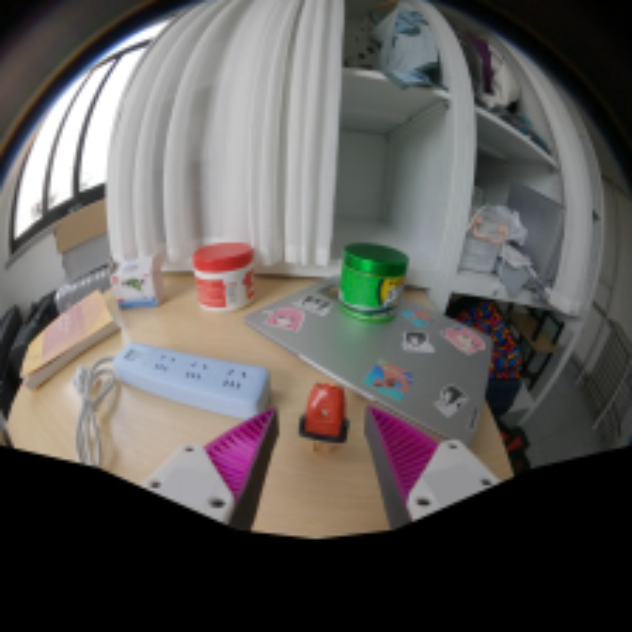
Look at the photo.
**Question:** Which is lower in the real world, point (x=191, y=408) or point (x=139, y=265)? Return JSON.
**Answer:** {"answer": "point (x=191, y=408)"}

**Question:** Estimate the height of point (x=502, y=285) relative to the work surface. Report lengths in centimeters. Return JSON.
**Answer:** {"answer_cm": 3.6}

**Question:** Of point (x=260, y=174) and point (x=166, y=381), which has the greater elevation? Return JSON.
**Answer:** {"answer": "point (x=260, y=174)"}

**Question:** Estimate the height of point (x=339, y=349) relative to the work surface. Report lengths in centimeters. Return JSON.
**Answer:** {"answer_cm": 1.5}

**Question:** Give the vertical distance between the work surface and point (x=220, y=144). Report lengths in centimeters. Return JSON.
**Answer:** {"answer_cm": 27.0}

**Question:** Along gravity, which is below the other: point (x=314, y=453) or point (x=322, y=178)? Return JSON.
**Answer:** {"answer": "point (x=314, y=453)"}

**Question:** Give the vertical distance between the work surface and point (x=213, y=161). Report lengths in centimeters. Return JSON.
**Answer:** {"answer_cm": 23.6}

